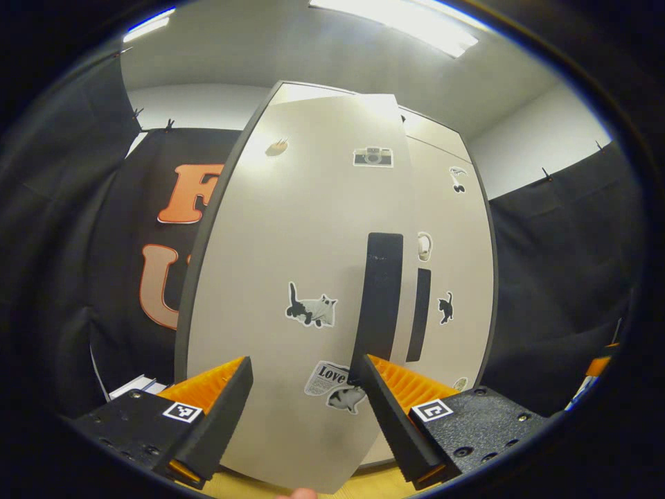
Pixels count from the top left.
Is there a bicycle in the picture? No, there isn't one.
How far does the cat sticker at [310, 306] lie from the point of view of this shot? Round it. 0.23 m
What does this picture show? A wide-angle view from a gripper with black and orange fingers in front of a pale cabinet that has dark handles and several stickers, with black curtains around it.
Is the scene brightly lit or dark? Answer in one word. Bright
